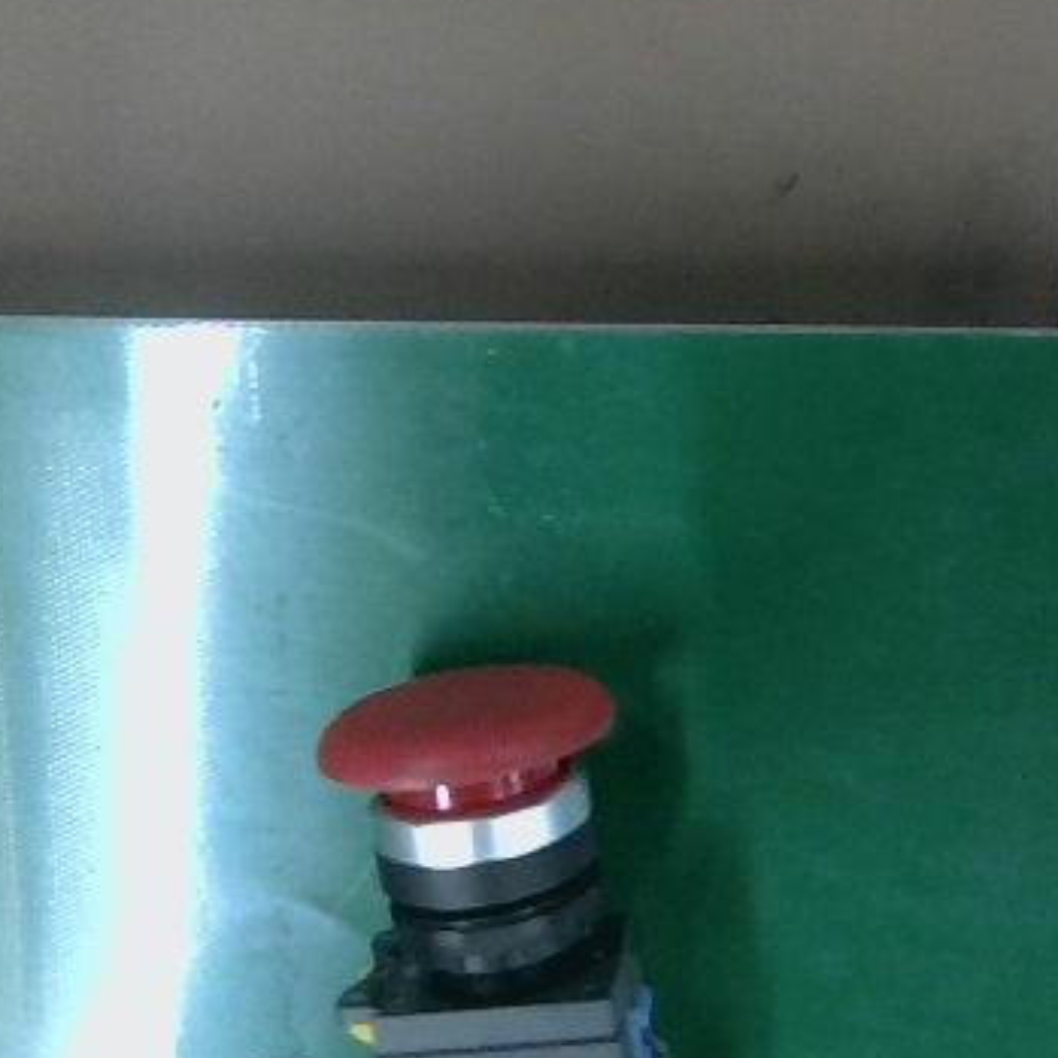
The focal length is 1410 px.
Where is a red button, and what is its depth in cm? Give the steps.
Position in the image: (468, 738)
Edges: (319, 762), (613, 717)
Size in the image = sqrt((613 - 319)^2 + (762 - 717)^2) = 297 px
True size: about 3.6 cm
Distance = focal length * true size / size in the image = 1410 * 3.6 / 297 = 17.1 cm
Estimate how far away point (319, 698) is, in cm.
20.0
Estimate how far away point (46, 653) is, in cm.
20.4
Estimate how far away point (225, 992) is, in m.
0.209
